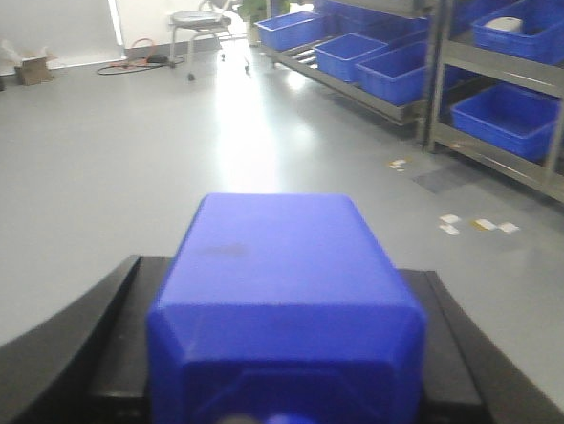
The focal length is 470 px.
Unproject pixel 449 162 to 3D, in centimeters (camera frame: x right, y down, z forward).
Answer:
(82.8, -24.7, 235.3)

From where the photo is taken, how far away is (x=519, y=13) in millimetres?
2079

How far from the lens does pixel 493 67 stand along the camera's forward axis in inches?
78.13

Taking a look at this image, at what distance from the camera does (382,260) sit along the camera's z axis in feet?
0.30

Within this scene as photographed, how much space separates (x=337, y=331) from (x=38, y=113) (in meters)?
3.51

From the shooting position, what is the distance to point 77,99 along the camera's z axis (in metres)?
3.34

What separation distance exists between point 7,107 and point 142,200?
70.27 inches

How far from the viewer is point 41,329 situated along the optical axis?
92 mm

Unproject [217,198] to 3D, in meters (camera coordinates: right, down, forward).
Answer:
(-0.015, -0.003, 0.112)

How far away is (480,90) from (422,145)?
0.39 m

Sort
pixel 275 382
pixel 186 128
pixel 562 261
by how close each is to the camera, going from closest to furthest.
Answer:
pixel 275 382, pixel 562 261, pixel 186 128

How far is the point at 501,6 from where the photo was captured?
2.33 m

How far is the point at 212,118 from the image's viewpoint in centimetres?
297.8

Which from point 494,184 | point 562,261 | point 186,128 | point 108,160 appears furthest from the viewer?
point 186,128

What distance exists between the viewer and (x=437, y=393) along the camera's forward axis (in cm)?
7.5

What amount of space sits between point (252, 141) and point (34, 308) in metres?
1.47

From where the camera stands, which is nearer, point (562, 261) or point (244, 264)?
point (244, 264)

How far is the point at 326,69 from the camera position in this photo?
292.6 centimetres

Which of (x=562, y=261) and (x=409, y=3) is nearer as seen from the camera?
(x=562, y=261)

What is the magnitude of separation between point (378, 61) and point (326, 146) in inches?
23.38

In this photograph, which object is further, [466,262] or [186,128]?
[186,128]

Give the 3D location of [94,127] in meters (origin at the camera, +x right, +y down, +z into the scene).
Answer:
(-1.159, -0.521, 2.890)
